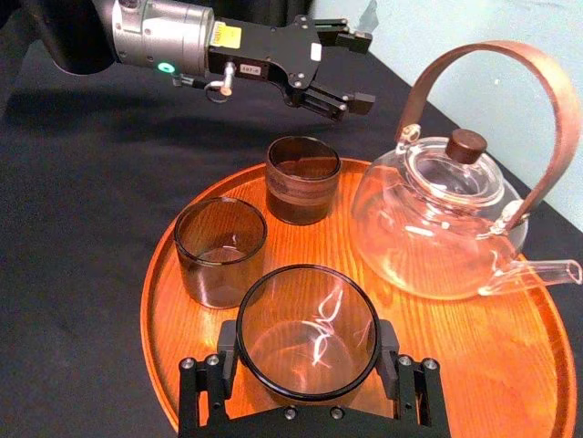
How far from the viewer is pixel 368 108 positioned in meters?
0.322

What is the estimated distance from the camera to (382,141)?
1.552ft

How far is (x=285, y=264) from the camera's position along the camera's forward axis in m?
0.315

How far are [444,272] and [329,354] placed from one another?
12.5 centimetres

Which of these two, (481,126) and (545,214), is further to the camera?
(481,126)

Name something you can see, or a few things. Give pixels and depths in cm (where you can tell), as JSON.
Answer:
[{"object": "glass", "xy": [308, 309]}, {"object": "tray", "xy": [510, 364], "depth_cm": 26.5}]

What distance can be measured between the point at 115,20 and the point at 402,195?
0.895 feet

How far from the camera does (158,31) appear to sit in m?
0.297

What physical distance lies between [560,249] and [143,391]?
0.398 m

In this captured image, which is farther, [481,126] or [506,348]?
[481,126]

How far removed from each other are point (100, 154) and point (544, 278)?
437mm

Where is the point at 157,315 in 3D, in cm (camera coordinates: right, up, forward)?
(-10.3, -6.8, 27.0)

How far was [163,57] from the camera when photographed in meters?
0.311

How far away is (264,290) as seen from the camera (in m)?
0.186

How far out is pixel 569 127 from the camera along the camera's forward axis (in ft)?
0.665

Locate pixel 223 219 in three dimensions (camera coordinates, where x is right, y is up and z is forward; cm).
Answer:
(-5.7, 0.4, 29.5)

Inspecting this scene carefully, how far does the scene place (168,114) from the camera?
1.556ft

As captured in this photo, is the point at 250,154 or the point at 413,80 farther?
the point at 413,80
